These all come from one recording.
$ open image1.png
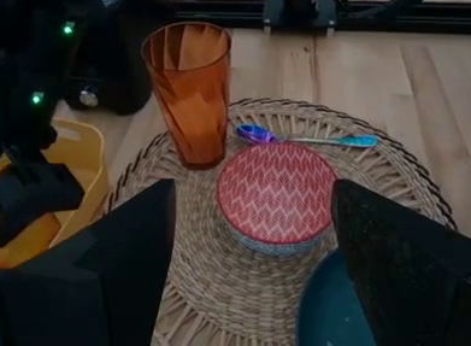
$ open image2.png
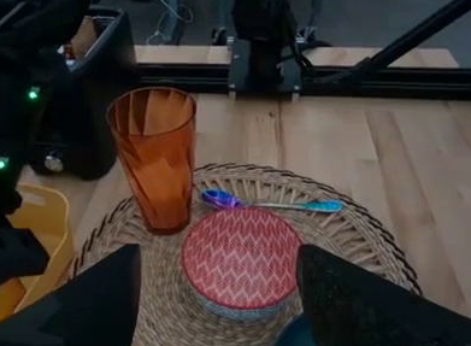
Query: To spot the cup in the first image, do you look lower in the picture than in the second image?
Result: No
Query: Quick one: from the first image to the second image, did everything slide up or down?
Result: Down
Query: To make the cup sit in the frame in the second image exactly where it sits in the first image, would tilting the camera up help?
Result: No
